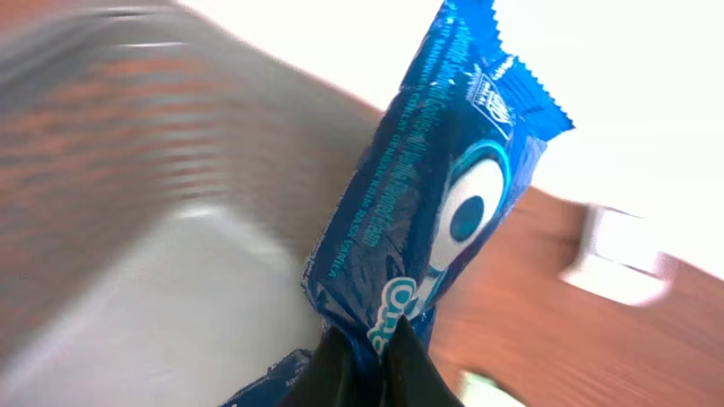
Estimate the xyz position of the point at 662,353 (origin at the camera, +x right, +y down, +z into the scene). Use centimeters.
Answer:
(46.4, 23.2, 56.7)

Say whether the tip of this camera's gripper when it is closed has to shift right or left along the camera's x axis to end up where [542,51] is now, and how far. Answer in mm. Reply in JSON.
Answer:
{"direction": "right", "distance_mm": 224}

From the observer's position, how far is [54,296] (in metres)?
0.364

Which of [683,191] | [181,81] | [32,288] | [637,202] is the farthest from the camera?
[637,202]

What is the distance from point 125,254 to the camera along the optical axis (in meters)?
0.408

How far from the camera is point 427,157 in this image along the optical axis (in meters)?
0.081

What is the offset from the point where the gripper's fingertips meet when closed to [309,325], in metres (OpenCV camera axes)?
(-0.063, 0.106, 0.329)

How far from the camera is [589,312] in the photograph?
566 millimetres

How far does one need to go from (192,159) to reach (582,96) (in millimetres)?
488

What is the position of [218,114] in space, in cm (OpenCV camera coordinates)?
(-12.7, -7.8, 31.9)

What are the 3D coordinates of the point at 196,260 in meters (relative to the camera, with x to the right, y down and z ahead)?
(-0.196, 0.065, 0.425)

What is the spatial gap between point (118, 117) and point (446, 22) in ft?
1.052

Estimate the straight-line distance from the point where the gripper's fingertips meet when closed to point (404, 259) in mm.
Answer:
31

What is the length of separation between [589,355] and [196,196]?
586 millimetres

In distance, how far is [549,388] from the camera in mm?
495

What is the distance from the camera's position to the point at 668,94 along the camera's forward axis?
0.444m

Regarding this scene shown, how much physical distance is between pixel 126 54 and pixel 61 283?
248mm

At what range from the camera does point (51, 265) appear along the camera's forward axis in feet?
1.120

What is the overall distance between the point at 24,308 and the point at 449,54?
0.440 meters

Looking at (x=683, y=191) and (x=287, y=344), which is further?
(x=683, y=191)

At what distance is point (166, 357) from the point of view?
0.374 metres

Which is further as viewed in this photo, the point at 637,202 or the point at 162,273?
the point at 637,202

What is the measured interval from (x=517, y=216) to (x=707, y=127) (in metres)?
0.263

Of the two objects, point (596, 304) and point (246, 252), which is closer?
point (246, 252)

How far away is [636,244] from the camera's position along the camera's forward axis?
21.59 inches

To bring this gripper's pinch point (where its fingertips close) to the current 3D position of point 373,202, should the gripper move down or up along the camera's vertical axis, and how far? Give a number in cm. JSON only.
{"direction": "up", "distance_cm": 3.4}

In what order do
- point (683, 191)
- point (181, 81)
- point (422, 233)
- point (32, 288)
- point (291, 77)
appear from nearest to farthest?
point (422, 233)
point (291, 77)
point (181, 81)
point (32, 288)
point (683, 191)
